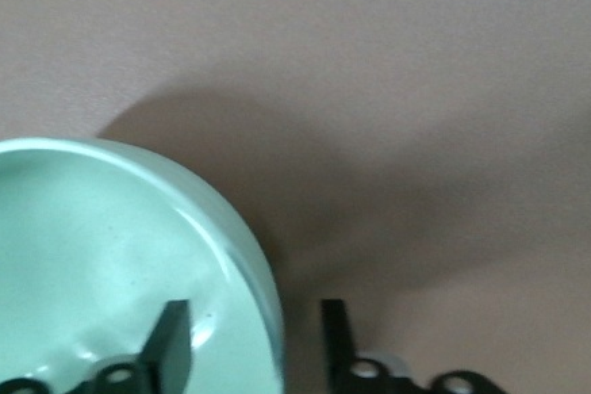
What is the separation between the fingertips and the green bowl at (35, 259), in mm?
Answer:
roughly 86 mm
